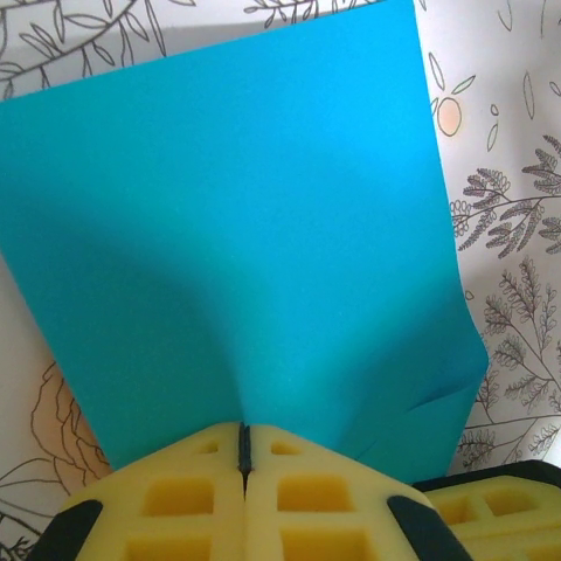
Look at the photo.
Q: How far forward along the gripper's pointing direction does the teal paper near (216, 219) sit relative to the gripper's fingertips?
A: 10 mm
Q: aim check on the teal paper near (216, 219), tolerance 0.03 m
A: No
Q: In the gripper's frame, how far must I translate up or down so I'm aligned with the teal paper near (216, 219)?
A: 46 mm up
